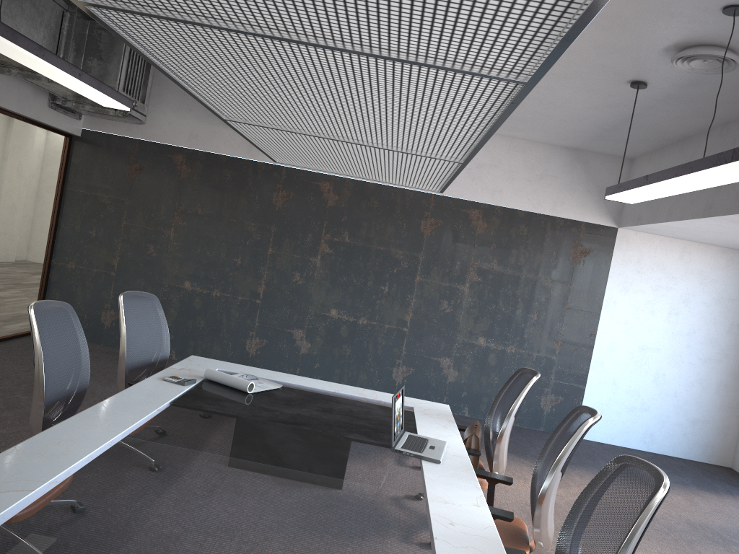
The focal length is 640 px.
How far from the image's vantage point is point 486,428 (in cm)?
442

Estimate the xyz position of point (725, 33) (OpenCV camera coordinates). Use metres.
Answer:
(2.06, -1.41, 3.70)

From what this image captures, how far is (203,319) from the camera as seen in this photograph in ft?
25.3

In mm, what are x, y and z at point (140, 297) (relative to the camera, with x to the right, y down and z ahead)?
(-1569, 141, 4382)

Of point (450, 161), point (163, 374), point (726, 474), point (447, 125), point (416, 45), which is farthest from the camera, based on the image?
point (726, 474)

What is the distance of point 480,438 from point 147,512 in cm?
247

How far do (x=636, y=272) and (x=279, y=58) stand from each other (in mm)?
6451

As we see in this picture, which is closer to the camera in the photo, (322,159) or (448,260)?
(322,159)

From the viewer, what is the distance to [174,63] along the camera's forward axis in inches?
97.7

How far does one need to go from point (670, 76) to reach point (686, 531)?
11.6 feet

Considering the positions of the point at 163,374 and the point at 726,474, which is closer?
the point at 163,374

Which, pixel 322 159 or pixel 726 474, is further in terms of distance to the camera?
pixel 726 474

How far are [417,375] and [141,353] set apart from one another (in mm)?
4032

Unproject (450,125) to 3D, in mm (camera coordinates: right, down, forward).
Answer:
(339, -632, 2674)

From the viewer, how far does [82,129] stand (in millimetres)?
7688

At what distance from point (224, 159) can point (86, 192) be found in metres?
1.72

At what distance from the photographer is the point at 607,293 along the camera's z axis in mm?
7563

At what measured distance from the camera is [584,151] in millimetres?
7509

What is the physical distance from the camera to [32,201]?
7.16 meters

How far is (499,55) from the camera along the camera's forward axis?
5.57 ft

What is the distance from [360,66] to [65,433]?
193 centimetres

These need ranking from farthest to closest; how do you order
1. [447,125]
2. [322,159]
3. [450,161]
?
[322,159] > [450,161] > [447,125]

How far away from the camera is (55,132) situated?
732 centimetres
